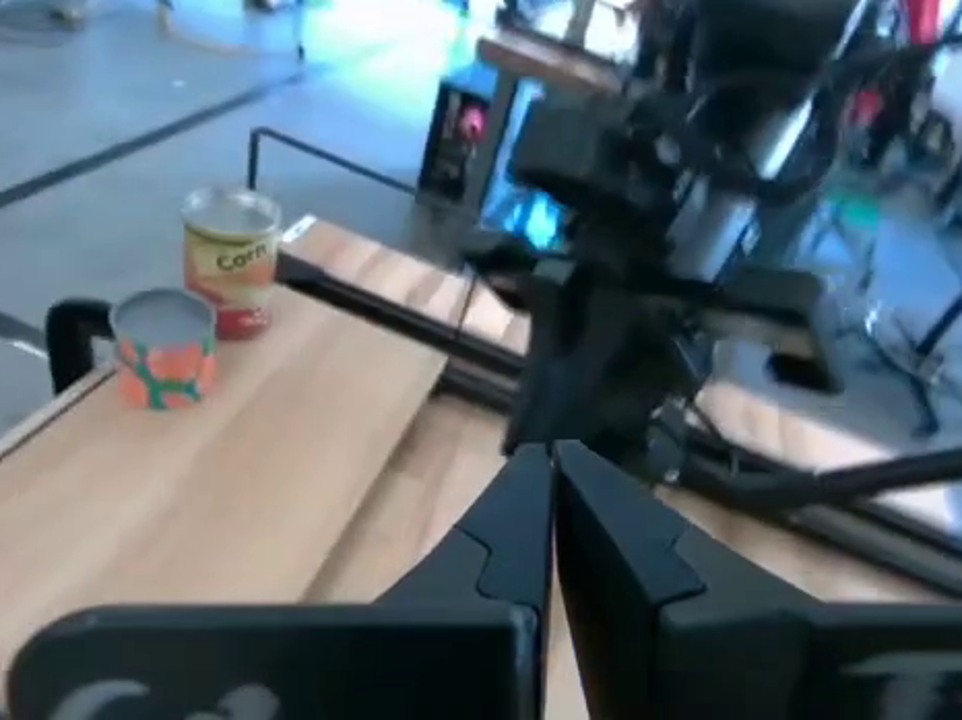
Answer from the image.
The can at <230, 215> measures 2.4 inches across.
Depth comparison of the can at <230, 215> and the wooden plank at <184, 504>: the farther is the can.
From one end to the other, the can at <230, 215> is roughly 4.4 inches.
